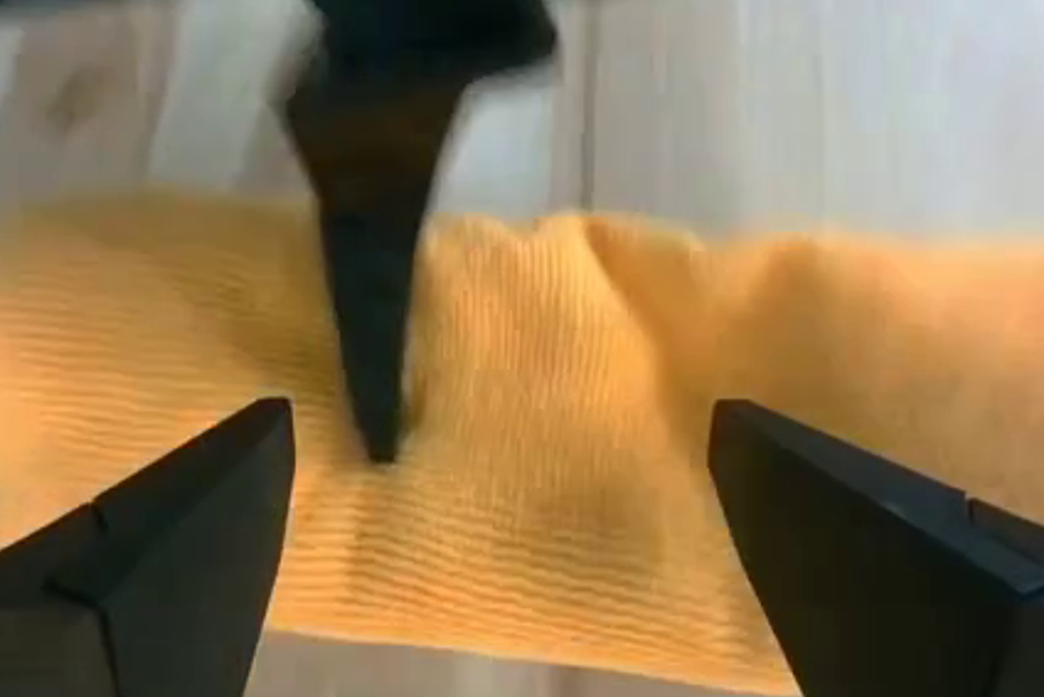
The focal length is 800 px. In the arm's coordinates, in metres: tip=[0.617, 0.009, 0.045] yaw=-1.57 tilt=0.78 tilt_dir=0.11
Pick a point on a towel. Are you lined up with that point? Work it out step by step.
Towel: pixel (1020, 363)
Spot straight below the gripper: (532, 477)
Gap right in the picture ≈ 0.082 m
Gap up in the picture ≈ 0.017 m
Picture right, in the arm's axes = (cos(yaw), sin(yaw)) = (cos(-1.57), sin(-1.57)) = (0.001, -1.000)
Picture up, in the arm's axes = (-sin(yaw), cos(yaw)) = (1.000, 0.001)
Move = gap right × picture right + gap up × picture up = 0.082 × (0.001, -1.000) + 0.017 × (1.000, 0.001) = (0.017, -0.082) m
New position = tip + move = (0.617, 0.009) + (0.017, -0.082) = (0.634, -0.073) m
Length of the move = √(0.017² + (-0.082)²) = 0.084 m
Lined up (within 0.02 m)? 0.084 ≥ 0.02, so no
